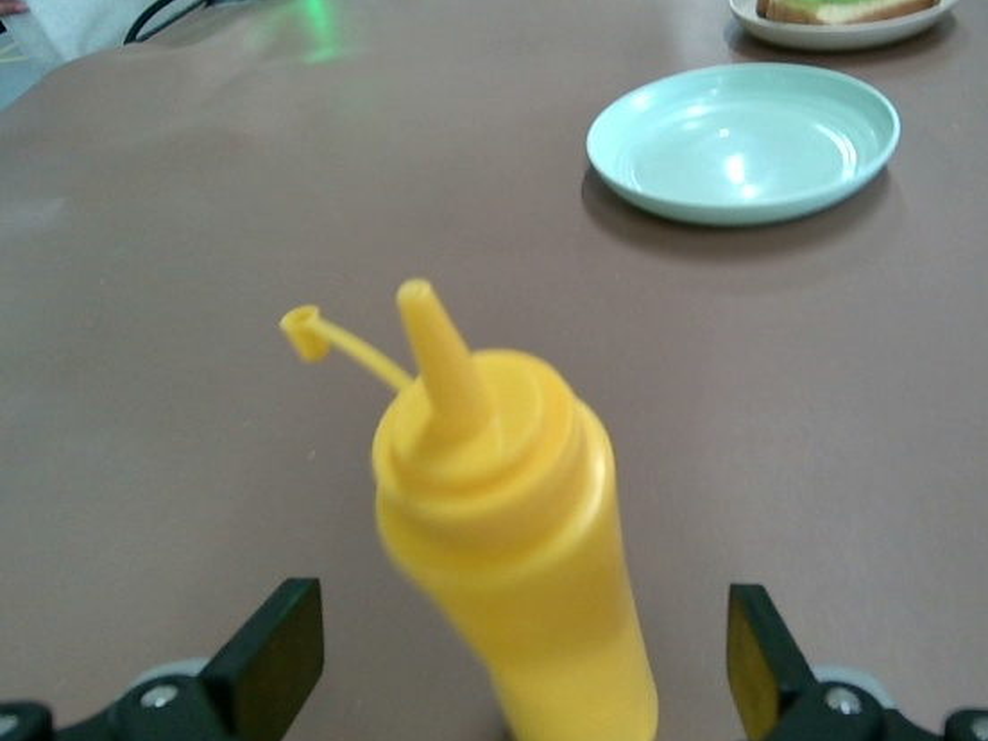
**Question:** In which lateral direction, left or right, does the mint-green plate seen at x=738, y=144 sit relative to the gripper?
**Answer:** Right, that's it.

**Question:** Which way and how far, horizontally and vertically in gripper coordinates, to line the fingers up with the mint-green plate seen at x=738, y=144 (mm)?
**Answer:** Move the gripper 124 mm right and 160 mm up.

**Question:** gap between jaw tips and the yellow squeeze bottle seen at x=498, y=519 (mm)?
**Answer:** Approximately 61 mm.

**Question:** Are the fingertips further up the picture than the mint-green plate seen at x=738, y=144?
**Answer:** No.

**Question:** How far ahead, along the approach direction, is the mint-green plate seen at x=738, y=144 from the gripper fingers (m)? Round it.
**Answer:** Around 0.33 m to go.

